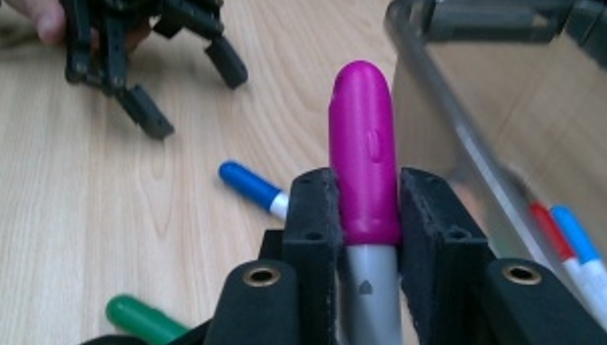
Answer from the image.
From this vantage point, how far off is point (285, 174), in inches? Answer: 12.3
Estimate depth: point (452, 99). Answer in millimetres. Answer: 175
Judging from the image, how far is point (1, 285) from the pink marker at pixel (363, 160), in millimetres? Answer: 230
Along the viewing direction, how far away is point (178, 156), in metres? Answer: 0.315
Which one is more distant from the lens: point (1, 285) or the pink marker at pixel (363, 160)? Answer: point (1, 285)
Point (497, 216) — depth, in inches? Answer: 5.6
